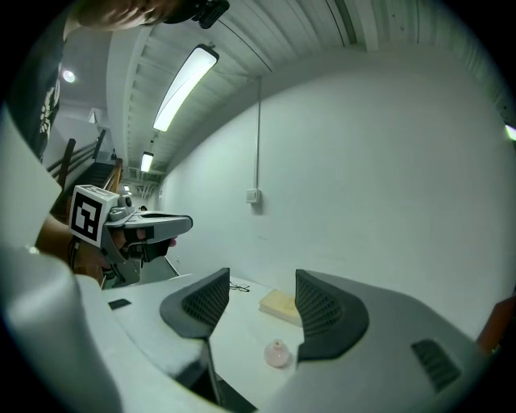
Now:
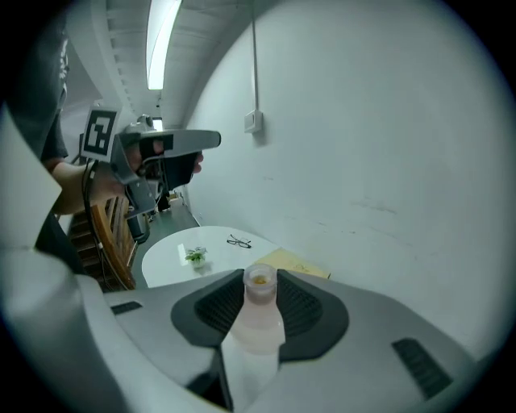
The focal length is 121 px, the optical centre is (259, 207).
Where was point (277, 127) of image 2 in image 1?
[272, 205]
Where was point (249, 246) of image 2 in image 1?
[248, 290]
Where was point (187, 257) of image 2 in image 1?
hidden
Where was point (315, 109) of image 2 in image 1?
[299, 199]
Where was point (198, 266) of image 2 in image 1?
hidden
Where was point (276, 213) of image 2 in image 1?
[269, 264]
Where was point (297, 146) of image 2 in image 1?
[286, 220]
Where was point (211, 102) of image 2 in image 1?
[210, 161]
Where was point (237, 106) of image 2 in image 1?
[238, 176]
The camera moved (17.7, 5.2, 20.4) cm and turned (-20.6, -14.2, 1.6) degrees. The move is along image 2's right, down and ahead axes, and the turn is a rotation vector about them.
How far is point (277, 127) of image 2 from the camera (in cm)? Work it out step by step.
In image 1: (272, 205)
Lens distortion: too large to triangulate
Estimated depth ≈ 44.1 cm
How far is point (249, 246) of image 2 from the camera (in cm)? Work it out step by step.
In image 1: (248, 290)
Lens distortion: too large to triangulate
Estimated depth ≈ 61.2 cm
